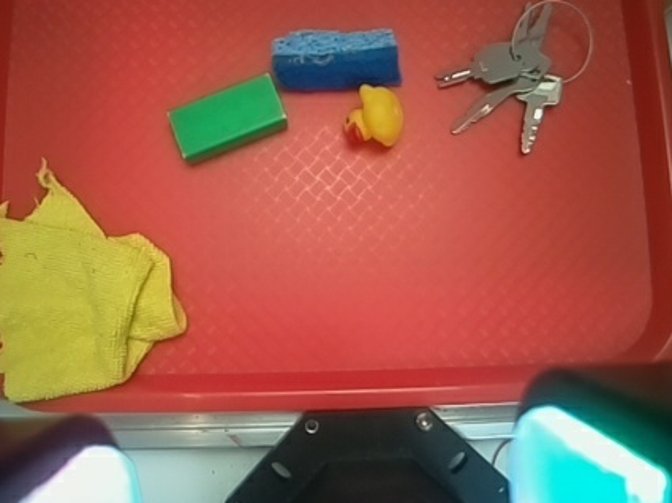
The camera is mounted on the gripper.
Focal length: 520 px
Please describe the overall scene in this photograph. A red tray with a textured surface holds several everyday items, including a yellow cloth, a green block, a blue sponge, a small yellow toy duck and a bunch of keys on a ring. The items lie towards the top and left of the tray, leaving much of its surface empty. Part of a dark gripper is visible at the bottom edge.
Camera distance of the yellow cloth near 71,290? The estimated depth of the yellow cloth near 71,290 from the camera is 27.4 centimeters.
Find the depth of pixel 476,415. Pixel 476,415 has a depth from the camera of 28.2 centimeters.
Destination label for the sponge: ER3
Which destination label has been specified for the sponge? The destination label specified for the sponge is ER3.
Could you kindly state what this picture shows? The picture shows a red tray holding a set of keys, a toy duck, a blue sponge, a green block and a yellow cloth, viewed from above.
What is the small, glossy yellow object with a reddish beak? It is a toy rubber duck.
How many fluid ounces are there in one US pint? There are 16 US fluid ounces in one US pint.
